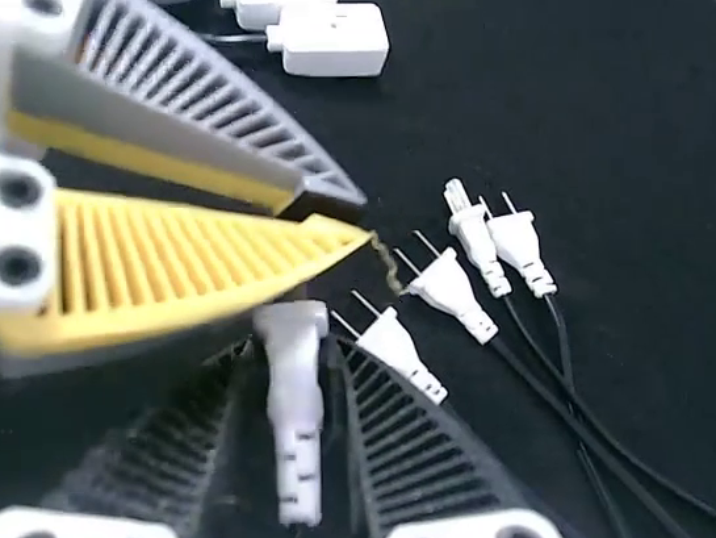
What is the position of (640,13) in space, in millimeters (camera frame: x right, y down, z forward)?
(159, -144, 336)

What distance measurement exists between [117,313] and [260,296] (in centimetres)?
2.7

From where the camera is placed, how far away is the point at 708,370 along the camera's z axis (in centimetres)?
25.8

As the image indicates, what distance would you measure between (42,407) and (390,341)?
0.394 feet

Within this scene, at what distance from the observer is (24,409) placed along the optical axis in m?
0.191

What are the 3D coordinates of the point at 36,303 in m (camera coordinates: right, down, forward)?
(-0.041, 0.004, 0.075)

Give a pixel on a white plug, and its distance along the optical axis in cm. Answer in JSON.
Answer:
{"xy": [293, 405], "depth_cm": 11.9}

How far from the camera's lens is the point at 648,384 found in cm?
24.9

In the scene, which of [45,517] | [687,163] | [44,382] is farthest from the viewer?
[687,163]

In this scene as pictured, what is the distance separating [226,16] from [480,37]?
126 mm

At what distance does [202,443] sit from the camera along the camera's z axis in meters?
0.097

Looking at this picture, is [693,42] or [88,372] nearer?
[88,372]

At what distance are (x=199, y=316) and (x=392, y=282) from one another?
0.150 metres

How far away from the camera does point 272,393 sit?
0.120 meters

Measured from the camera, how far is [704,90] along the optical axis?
32.5cm

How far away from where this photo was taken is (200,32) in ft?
0.857

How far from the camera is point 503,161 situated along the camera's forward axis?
0.904 ft

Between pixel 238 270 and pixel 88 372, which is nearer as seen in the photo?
pixel 238 270
